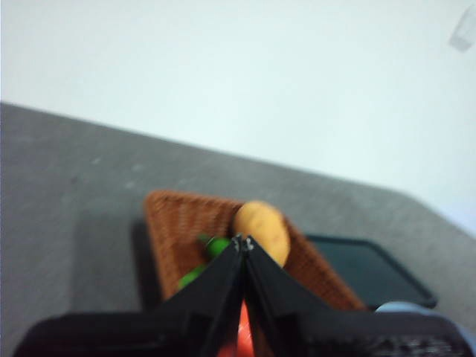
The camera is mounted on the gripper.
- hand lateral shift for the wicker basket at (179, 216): Left: 0.077 m.
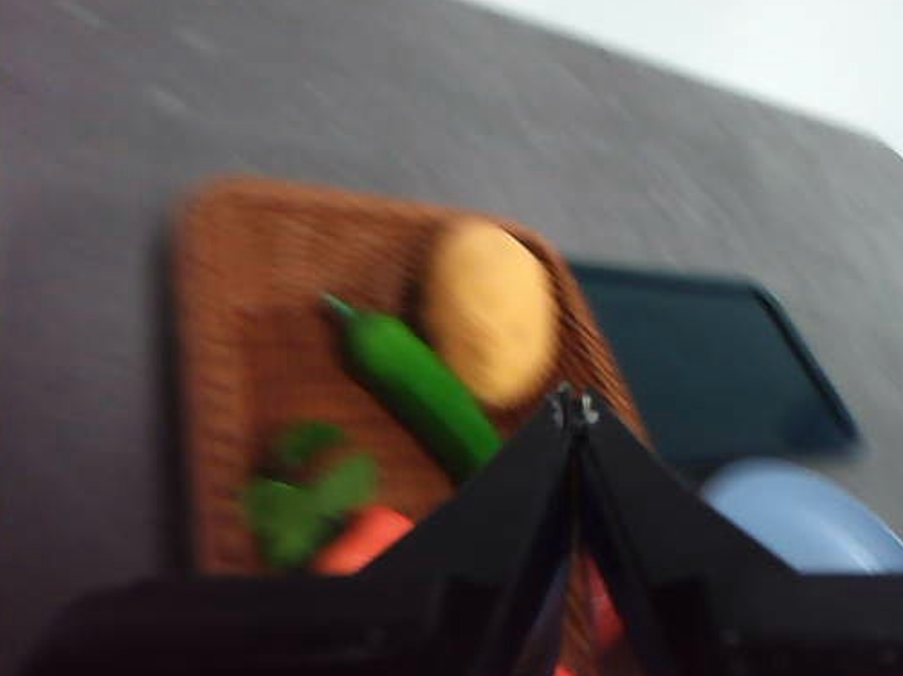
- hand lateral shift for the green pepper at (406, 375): Left: 0.074 m.
